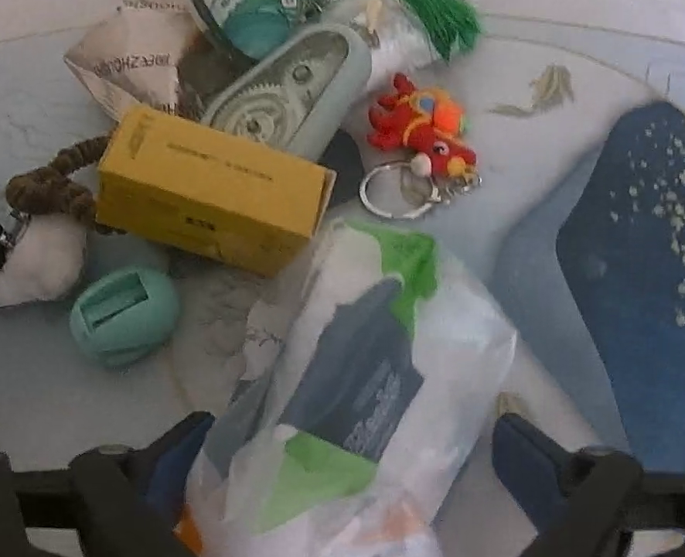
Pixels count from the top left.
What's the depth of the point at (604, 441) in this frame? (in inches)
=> Somewhere near 6.2 in.
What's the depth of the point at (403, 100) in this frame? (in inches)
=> Somewhere near 8.7 in.
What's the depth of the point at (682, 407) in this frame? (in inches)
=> Somewhere near 6.3 in.
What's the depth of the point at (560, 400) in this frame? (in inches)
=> Somewhere near 6.6 in.
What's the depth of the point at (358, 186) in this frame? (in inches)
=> Somewhere near 8.6 in.
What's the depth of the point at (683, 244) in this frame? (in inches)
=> Somewhere near 7.5 in.
